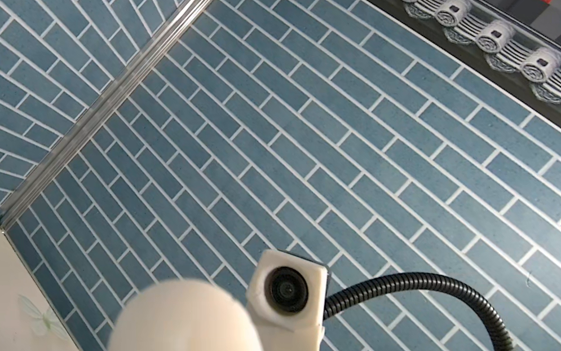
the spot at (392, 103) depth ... 76 cm
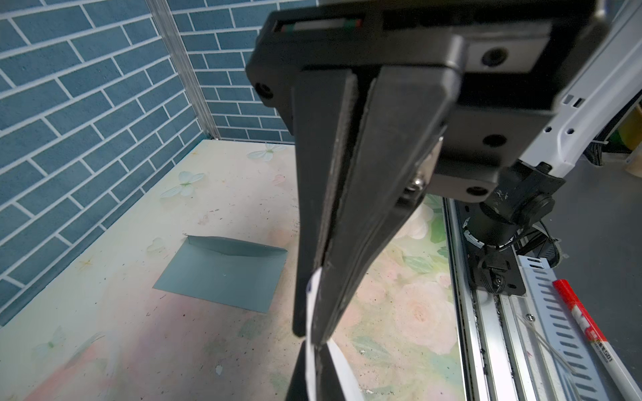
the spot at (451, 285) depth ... 36 cm
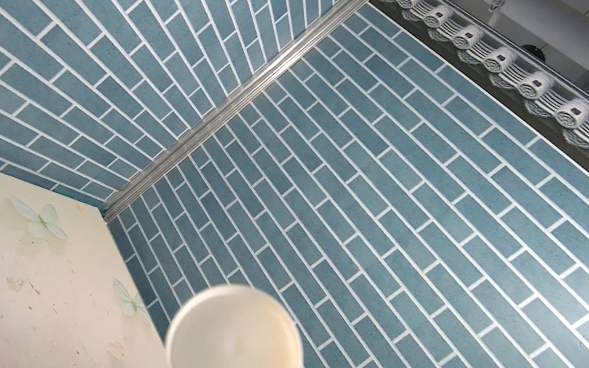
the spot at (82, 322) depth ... 47 cm
